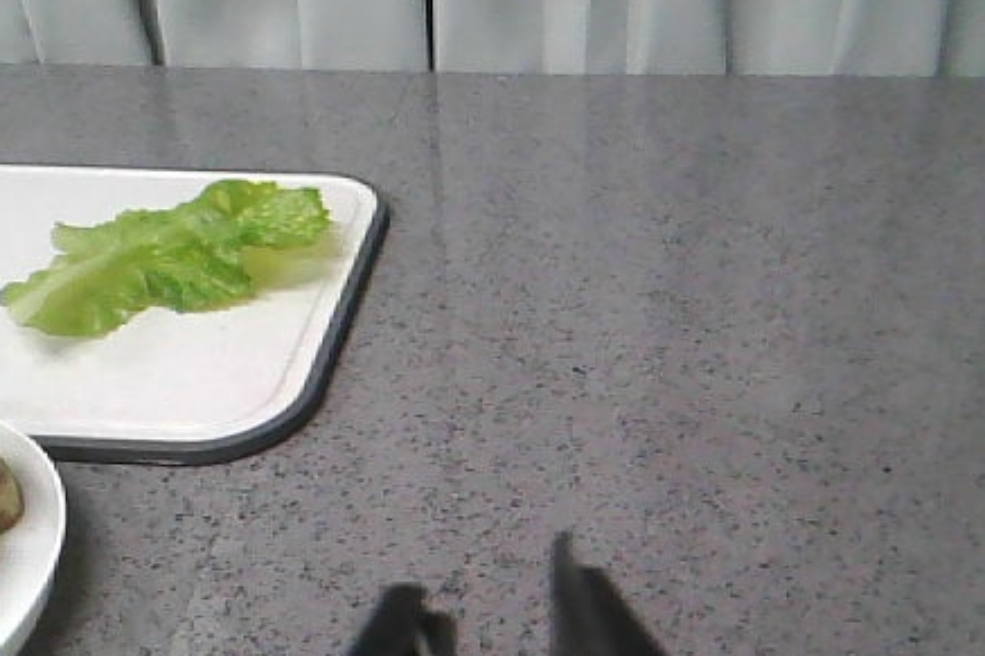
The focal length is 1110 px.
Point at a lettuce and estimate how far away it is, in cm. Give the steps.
Pixel: (129, 264)
Endpoints: (0, 303), (327, 216)
Size in pixels = √((327 − 0)² + (303 − 216)²) = 338 px
Actual size ≈ 14.9 cm
Depth = focal length × actual size ÷ size in pixels = 1110 × 14.9 ÷ 338 = 48.9 cm
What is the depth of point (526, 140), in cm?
66.9
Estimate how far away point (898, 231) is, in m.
0.562
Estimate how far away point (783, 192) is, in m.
0.601
